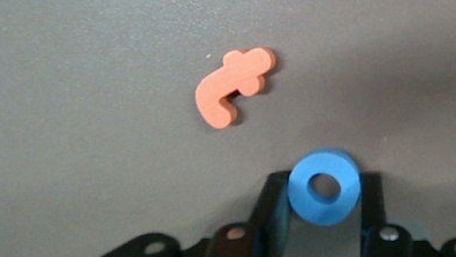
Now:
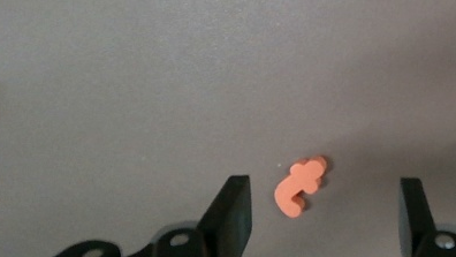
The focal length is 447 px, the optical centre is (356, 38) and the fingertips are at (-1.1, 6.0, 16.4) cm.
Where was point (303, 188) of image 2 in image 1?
[238, 87]
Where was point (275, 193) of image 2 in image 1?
[197, 90]
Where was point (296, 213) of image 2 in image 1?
[223, 124]
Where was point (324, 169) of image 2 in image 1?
[270, 65]
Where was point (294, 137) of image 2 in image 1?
[234, 18]
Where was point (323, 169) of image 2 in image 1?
[269, 64]
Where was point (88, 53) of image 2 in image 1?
out of view
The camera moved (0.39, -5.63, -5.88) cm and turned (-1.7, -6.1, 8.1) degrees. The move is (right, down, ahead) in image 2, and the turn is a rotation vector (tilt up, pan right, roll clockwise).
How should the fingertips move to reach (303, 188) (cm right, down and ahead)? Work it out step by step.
Same point in image 1: (238, 87)
Lens distortion: small
With the camera's turn undone = (238, 87) rotated by (1.7, 6.1, -8.1) degrees = (295, 85)
Shift in y = 85 - 188 = -103 px
Pixels from centre = 85 - 38 = 47 px
Depth = (focal length · move down - pixels from centre · move ahead) / shift = (447 · (-5.63) - 47 · (-5.88)) / (-103) = (-2516.61 - (-276.36)) / (-103) = -2240.25 / (-103) = 21.8 cm
Right of the camera = (x - centre x) · depth / focal length = (303 - 356) · 21.8 / 447 = -2.6 cm
Down from the camera = (y - centre y) · depth / focal length = (188 - 38) · 21.8 / 447 = 7.3 cm
Offset = (right, down, depth) - fingertips = (-2.6, 7.3, 21.8) - (-1.1, 6.0, 16.4) = (-1.5, 1.3, 5.4) cm
Is that point where the fingertips would close? no
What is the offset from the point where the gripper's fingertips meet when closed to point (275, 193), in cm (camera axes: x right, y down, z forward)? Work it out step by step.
Same point in image 1: (197, 90)
Lens distortion: small
With the camera's turn undone = (197, 90) rotated by (1.7, 6.1, -8.1) degrees = (257, 93)
Shift in y = 93 - 193 = -100 px
Pixels from centre = 93 - 38 = 55 px
Depth = (focal length · move down - pixels from centre · move ahead) / shift = (447 · (-5.63) - 55 · (-5.88)) / (-100) = (-2516.61 - (-323.4)) / (-100) = -2193.21 / (-100) = 21.9 cm
Right of the camera = (x - centre x) · depth / focal length = (275 - 356) · 21.9 / 447 = -4.0 cm
Down from the camera = (y - centre y) · depth / focal length = (193 - 38) · 21.9 / 447 = 7.6 cm
Offset = (right, down, depth) - fingertips = (-4.0, 7.6, 21.9) - (-1.1, 6.0, 16.4) = (-2.9, 1.6, 5.5) cm
Is that point where the fingertips would close? no
